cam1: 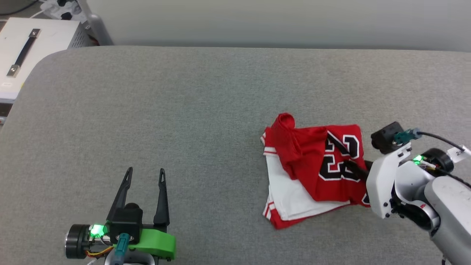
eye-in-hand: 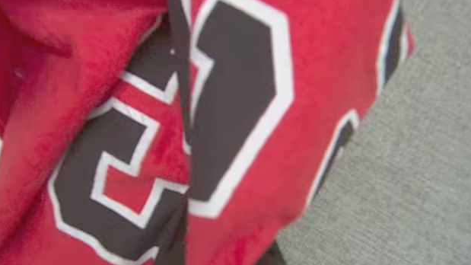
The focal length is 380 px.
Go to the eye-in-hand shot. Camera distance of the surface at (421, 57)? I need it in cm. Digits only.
18.7
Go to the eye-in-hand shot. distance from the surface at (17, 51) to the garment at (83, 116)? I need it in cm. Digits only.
3.7
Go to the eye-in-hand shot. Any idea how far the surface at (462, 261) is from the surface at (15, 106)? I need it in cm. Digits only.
17.9
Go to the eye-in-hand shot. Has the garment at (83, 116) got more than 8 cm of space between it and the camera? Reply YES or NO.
YES.
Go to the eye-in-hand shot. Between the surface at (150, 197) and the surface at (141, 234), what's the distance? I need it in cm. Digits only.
1.1
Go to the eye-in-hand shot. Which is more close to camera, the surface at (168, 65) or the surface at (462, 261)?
surface at (168, 65)
